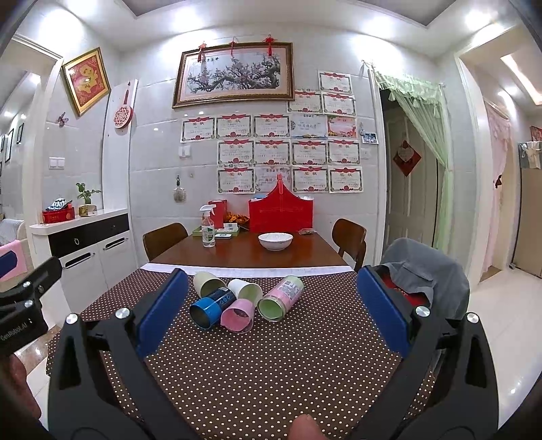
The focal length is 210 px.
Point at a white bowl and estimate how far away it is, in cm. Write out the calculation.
Position in the image: (273, 240)
Opposite edges: (259, 241), (291, 241)
Size in the image = 291 - 259 = 32 px
True size ≈ 14.7 cm
Distance = focal length × true size / size in the image = 210 × 14.7 / 32 = 96.5 cm
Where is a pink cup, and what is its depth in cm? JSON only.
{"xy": [237, 318], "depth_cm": 41.1}
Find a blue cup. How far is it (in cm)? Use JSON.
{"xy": [206, 312], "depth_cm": 39.6}
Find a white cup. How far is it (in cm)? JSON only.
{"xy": [245, 290], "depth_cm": 50.4}
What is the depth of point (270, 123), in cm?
147.8
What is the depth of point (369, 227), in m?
1.582
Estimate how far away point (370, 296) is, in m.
0.092
